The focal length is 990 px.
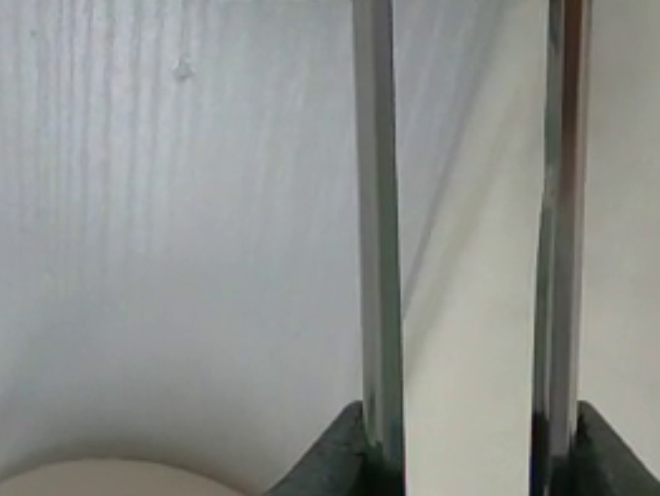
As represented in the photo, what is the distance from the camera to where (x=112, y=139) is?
0.228 metres

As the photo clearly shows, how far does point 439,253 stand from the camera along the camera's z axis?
0.722 ft

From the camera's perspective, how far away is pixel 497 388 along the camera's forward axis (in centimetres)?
22.9

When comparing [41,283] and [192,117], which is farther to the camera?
[41,283]

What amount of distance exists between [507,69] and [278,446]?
125 mm

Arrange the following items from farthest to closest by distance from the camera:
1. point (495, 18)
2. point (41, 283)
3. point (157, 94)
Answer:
point (41, 283), point (157, 94), point (495, 18)

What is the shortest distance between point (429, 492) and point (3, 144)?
0.426 feet

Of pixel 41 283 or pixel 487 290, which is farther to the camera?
pixel 41 283

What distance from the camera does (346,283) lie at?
23.9 cm

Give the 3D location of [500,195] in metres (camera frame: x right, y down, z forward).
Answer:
(0.035, -0.011, 0.203)

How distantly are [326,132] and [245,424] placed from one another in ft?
0.292

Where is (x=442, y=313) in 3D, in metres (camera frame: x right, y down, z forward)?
(0.025, 0.015, 0.220)

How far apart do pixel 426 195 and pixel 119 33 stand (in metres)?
0.073

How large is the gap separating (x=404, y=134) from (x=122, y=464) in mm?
123

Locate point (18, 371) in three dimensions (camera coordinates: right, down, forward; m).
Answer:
(-0.079, 0.032, 0.267)

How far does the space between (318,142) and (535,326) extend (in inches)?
2.49

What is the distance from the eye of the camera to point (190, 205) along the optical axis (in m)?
0.234

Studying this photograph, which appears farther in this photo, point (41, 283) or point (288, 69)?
point (41, 283)

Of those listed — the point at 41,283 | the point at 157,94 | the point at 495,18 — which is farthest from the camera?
the point at 41,283

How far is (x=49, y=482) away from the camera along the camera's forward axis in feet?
0.883

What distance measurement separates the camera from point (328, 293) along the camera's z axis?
9.49 inches

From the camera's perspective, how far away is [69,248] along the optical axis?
0.245 metres

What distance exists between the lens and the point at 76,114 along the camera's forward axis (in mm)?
226
